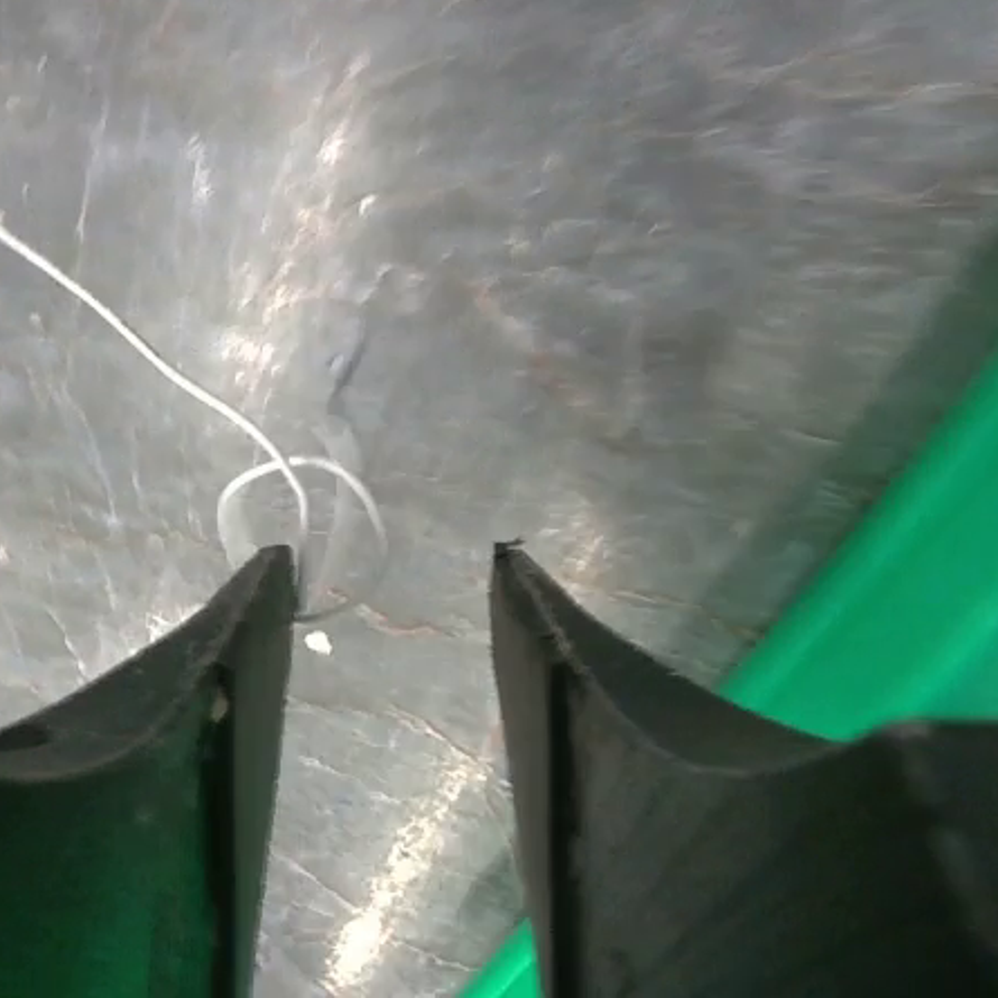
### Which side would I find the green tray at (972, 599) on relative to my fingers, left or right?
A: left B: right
B

